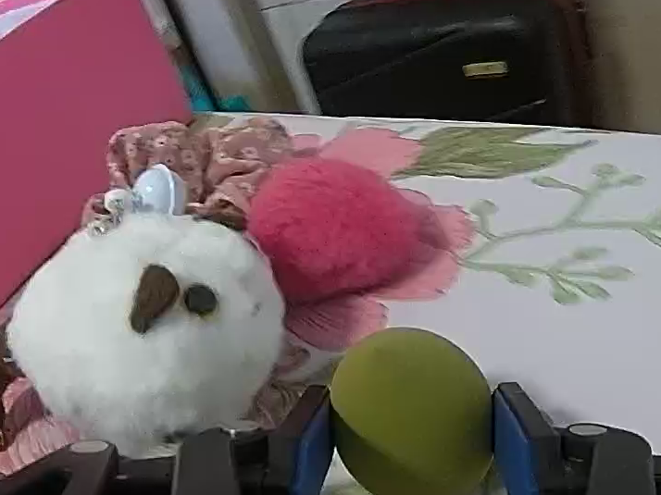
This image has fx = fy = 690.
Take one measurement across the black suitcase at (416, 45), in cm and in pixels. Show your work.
Physical size ≈ 37.1 cm
Opposite edges: (303, 45), (588, 45)
Size in the image = 588 - 303 = 285 px
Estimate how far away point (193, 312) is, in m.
0.171
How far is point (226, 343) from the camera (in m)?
0.174
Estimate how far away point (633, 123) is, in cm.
102.0
